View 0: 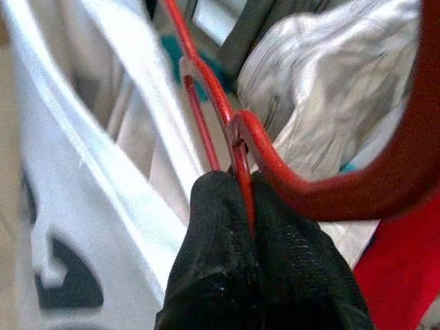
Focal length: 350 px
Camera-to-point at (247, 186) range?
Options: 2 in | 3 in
3 in
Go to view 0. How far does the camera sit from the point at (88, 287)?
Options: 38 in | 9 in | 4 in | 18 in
9 in
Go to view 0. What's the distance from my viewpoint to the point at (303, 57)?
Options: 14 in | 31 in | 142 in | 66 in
14 in
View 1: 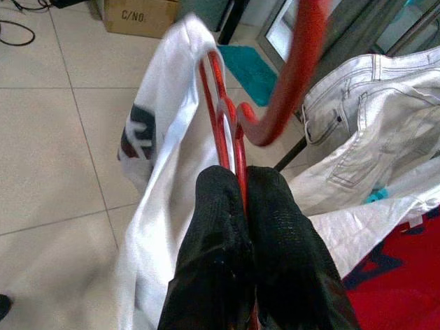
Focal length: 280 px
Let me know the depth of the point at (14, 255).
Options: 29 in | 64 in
29 in
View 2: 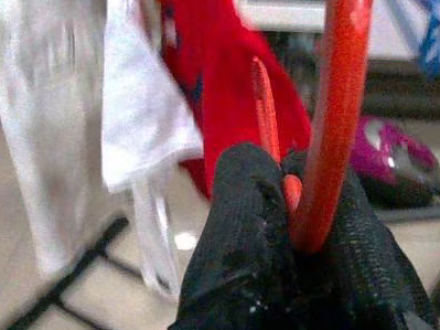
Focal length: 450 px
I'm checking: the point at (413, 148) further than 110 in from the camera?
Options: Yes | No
No
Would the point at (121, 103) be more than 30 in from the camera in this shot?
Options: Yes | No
No
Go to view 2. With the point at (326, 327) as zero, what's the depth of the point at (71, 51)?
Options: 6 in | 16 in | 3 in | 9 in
16 in
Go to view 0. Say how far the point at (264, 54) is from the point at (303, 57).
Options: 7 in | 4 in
4 in
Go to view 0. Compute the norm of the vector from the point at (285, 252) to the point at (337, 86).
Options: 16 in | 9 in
16 in
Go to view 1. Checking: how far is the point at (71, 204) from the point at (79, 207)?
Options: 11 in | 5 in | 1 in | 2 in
1 in
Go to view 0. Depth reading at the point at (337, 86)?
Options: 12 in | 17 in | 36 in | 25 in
17 in
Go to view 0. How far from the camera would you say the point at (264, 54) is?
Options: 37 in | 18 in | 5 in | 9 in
18 in
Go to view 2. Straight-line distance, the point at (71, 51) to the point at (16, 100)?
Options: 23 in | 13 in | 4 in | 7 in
4 in
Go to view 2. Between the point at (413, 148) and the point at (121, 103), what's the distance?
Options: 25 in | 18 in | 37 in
37 in
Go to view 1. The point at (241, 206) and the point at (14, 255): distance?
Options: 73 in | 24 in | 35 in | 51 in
35 in
